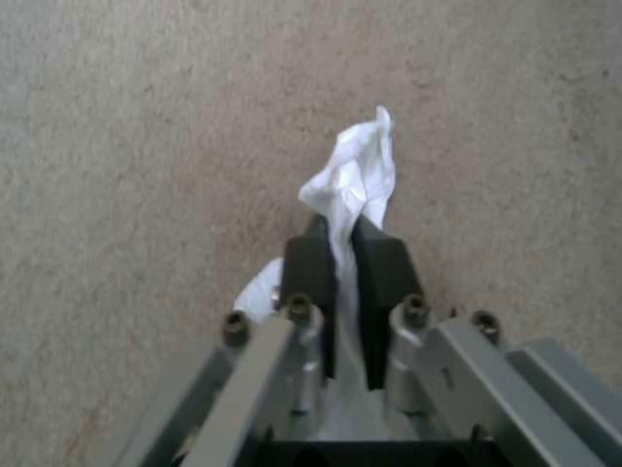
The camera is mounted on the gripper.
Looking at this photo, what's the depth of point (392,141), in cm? about 13.7 cm
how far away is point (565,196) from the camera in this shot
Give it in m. about 0.141 m
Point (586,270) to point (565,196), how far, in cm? about 2.6 cm
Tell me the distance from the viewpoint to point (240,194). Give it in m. about 0.127 m
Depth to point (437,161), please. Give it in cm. about 13.7 cm
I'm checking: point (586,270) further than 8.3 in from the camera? no
